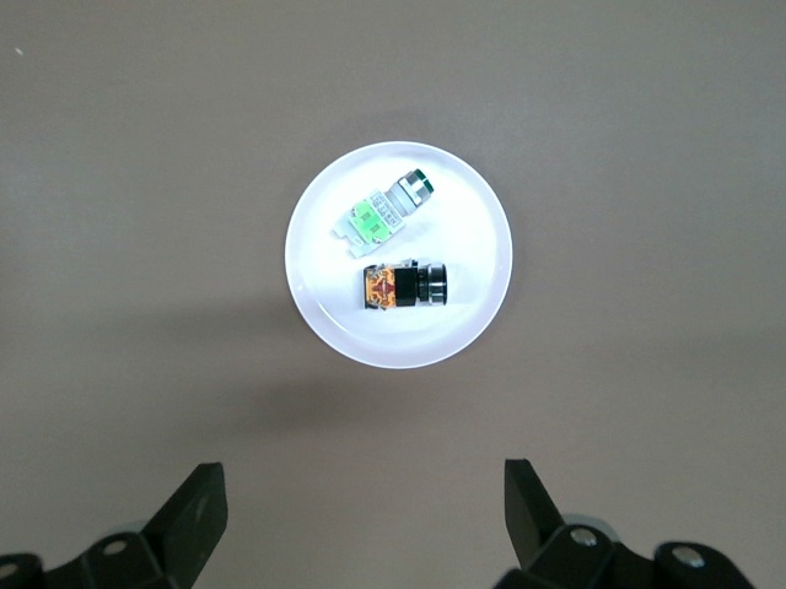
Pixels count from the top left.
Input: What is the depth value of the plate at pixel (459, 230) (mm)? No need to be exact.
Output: About 398 millimetres.
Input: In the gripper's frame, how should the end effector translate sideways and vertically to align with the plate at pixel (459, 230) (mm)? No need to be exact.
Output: 67 millimetres right / 87 millimetres up.
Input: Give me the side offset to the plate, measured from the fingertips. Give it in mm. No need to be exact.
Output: 67 millimetres right.
